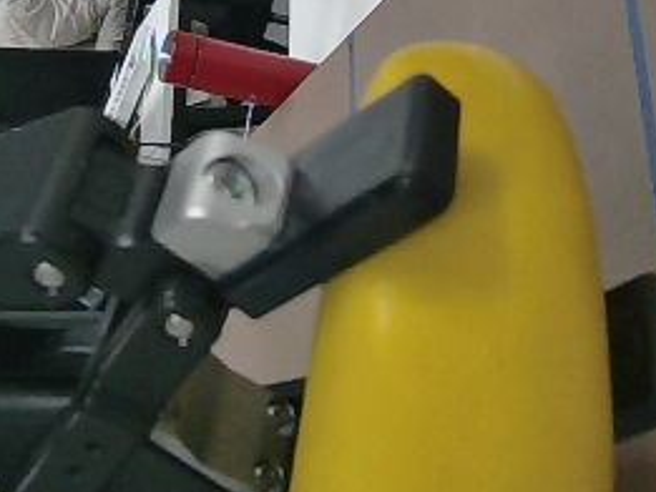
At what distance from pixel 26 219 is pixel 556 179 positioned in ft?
0.286

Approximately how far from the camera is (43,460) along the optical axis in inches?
8.79

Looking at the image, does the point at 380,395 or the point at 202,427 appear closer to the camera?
the point at 380,395

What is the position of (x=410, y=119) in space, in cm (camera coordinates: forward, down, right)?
(17.5, -1.9, 1.3)

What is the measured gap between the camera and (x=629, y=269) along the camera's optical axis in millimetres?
734

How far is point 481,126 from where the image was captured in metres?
0.198

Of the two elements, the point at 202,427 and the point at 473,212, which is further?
the point at 202,427

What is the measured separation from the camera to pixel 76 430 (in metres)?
0.215

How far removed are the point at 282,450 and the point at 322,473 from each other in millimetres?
72

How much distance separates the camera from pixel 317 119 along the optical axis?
121.4 centimetres

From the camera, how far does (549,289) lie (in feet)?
0.605

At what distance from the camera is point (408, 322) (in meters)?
0.180

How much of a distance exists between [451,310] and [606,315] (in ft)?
0.148

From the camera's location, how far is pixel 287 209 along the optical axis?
0.186m

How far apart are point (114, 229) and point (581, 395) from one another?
0.077 m

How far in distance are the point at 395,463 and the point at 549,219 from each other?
0.048 meters

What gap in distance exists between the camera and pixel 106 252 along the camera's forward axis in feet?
0.619

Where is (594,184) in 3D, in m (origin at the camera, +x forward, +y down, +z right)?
(0.777, -0.041, 0.176)

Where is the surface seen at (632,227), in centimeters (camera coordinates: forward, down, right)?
(73.5, -1.3, 18.9)

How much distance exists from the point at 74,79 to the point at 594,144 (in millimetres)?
1543
